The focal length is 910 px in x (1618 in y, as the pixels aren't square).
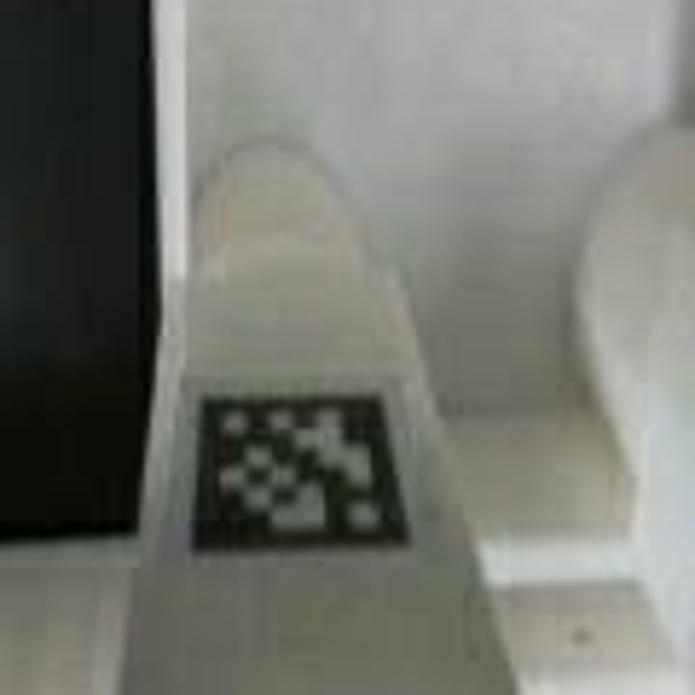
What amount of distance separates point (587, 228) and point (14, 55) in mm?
98

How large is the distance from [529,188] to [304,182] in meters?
0.039

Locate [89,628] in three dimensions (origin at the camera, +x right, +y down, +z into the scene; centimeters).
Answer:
(-4.3, 2.7, 15.1)

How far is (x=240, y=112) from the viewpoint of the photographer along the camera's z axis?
14.9 cm

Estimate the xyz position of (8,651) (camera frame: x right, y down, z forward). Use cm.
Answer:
(-5.6, 2.9, 14.7)

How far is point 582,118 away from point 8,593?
0.108 metres

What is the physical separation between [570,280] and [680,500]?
0.122 feet

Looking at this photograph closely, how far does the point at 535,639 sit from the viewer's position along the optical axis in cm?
15.6

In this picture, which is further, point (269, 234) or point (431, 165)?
point (431, 165)

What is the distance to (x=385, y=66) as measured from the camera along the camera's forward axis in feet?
0.494

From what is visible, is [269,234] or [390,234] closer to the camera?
[269,234]

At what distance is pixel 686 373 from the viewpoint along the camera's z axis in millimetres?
132

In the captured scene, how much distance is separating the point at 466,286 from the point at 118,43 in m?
0.064

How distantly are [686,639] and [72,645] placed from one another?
0.305ft

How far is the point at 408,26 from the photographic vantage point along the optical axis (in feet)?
0.491

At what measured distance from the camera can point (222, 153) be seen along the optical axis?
15.0 cm

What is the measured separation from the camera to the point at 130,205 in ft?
0.498

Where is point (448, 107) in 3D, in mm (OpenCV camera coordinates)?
(17, -22, 154)

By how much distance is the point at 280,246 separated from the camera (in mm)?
132

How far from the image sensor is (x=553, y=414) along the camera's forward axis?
16.7cm

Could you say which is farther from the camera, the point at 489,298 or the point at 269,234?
the point at 489,298
